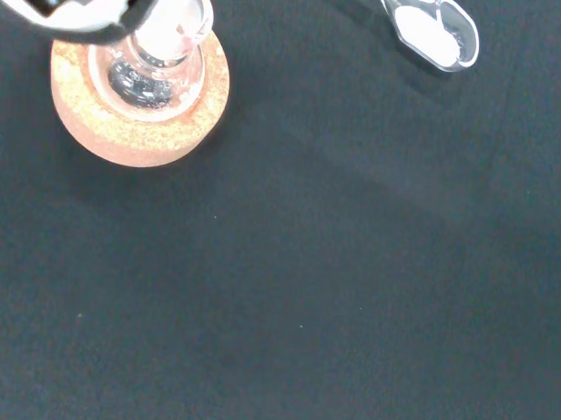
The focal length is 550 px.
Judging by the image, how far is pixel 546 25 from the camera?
15.88 inches

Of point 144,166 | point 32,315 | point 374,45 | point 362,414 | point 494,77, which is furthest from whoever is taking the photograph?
point 494,77

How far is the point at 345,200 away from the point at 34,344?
17.4 cm

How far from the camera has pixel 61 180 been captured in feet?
0.856

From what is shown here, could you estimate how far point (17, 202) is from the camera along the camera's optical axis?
9.95 inches

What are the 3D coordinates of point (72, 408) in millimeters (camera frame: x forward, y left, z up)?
(248, 92, -88)

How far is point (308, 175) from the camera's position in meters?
0.311

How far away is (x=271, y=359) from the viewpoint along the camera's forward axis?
0.939 ft

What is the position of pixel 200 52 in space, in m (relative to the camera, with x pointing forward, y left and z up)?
(0.252, 0.036, 0.071)

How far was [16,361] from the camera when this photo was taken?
243 mm

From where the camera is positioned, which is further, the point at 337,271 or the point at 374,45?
the point at 374,45

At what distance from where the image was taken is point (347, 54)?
13.12 inches

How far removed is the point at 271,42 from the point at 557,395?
0.282 m

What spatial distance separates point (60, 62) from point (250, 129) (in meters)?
0.100

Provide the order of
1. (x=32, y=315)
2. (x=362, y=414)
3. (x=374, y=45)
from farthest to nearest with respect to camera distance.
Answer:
(x=374, y=45) > (x=362, y=414) > (x=32, y=315)

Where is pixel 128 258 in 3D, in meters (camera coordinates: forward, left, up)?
(0.267, 0.072, -0.023)

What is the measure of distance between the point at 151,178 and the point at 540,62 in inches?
11.33

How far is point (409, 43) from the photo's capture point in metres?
0.347

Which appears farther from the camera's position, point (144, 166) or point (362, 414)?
point (362, 414)

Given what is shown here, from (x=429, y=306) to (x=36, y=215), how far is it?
0.715ft

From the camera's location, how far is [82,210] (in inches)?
10.34

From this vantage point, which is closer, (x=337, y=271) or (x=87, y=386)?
(x=87, y=386)

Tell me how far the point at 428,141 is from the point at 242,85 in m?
0.123
